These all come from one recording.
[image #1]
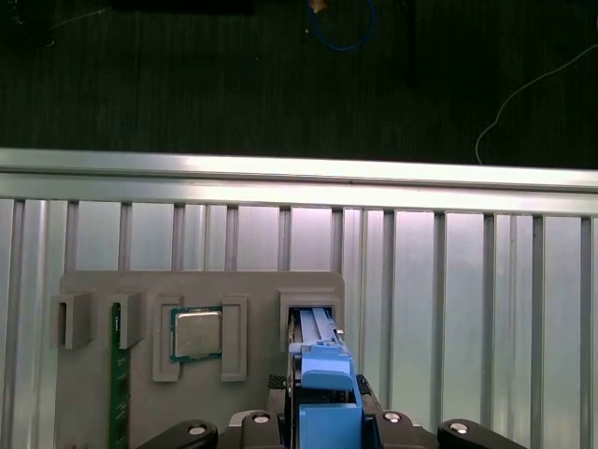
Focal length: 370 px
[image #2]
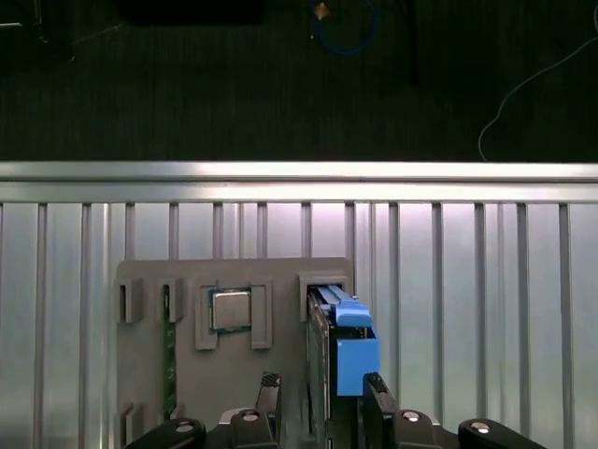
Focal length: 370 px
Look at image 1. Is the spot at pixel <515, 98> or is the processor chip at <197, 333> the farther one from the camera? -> The spot at pixel <515, 98>, I'd say.
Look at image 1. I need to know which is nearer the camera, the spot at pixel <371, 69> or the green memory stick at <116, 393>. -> Looks like the green memory stick at <116, 393>.
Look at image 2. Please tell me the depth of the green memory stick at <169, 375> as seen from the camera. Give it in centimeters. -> Roughly 30.4 centimetres from the viewpoint.
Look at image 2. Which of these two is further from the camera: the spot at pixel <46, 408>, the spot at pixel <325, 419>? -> The spot at pixel <46, 408>.
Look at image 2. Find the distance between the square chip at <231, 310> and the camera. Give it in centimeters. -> 31.2 centimetres or so.
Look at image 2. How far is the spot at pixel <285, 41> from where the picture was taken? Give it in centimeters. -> The spot at pixel <285, 41> sits about 114.9 centimetres away.
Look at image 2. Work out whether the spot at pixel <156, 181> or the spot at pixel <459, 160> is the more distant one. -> The farther one is the spot at pixel <459, 160>.
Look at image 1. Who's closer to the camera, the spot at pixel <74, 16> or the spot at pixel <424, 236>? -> The spot at pixel <424, 236> is nearer.
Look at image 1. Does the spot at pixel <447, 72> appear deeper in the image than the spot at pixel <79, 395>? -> Yes.
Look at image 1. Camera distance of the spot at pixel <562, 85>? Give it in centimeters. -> 115.1 centimetres or so.
